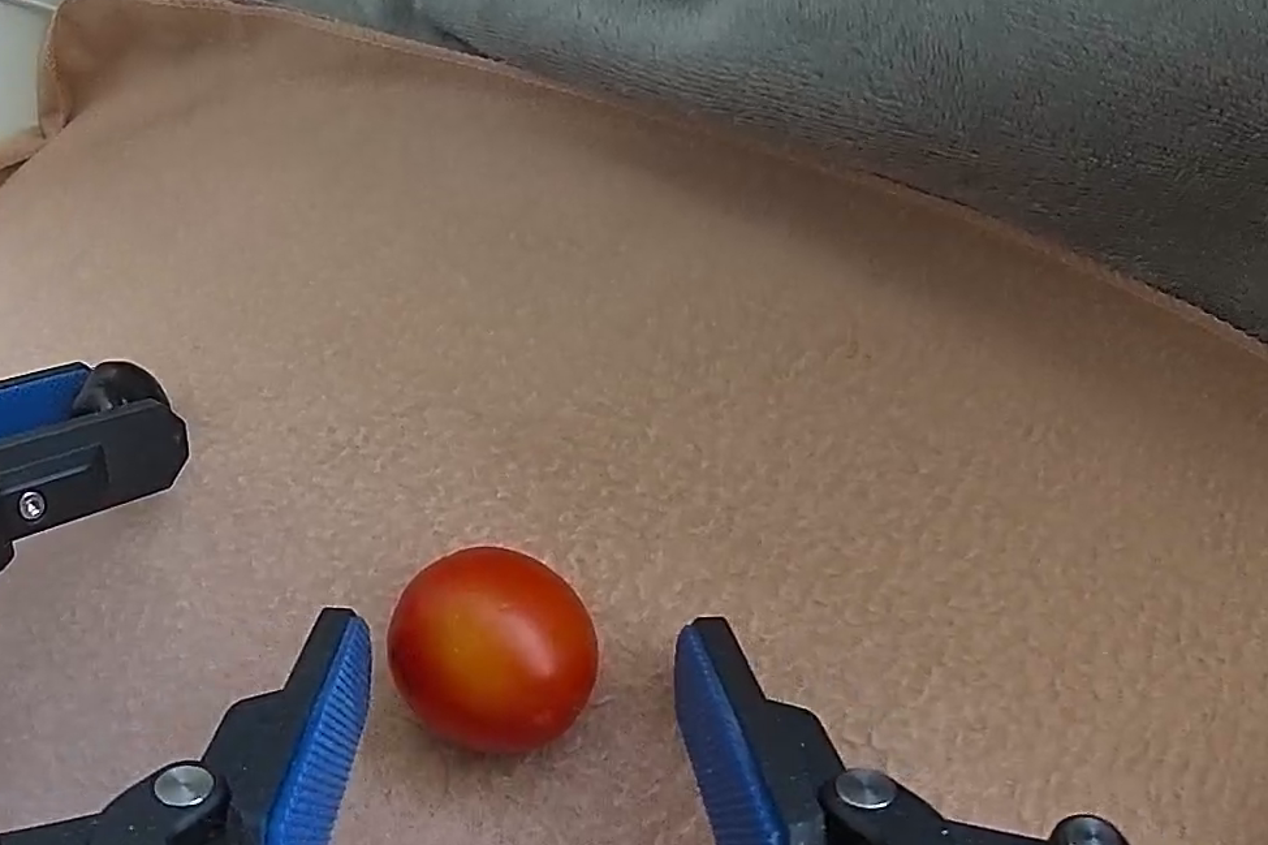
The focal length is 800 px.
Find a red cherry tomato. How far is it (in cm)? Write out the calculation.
Pixel: (491, 639)
Edge pixels: (398, 603), (587, 697)
Size in the image = sqrt((587 - 398)^2 + (697 - 603)^2) = 211 px
Real size: about 3.2 cm
Depth = focal length * real size / size in the image = 800 * 3.2 / 211 = 12.1 cm
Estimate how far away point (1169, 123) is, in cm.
9.8
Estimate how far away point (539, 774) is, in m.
0.122
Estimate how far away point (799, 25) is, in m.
0.145
